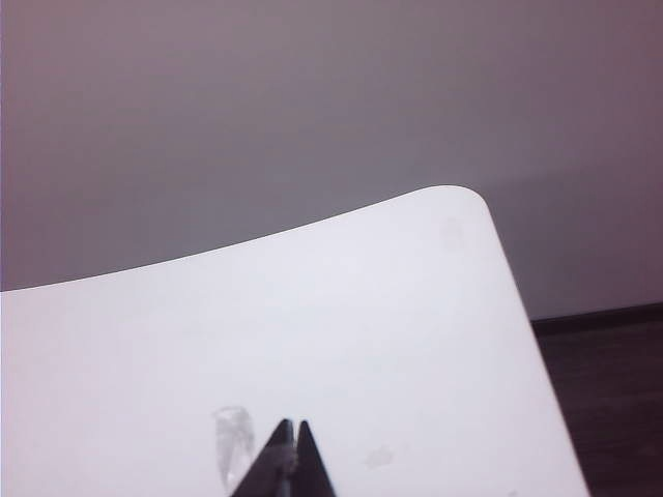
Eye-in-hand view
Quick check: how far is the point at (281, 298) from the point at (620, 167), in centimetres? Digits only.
69
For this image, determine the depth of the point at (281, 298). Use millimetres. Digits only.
416
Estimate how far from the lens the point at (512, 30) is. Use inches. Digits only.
27
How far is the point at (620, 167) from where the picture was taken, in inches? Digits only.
32
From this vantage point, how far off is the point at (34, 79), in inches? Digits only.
28
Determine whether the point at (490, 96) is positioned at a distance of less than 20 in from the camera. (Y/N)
N.
